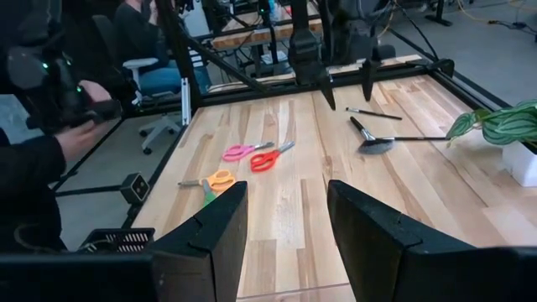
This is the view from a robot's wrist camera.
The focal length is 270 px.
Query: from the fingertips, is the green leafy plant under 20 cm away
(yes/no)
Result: no
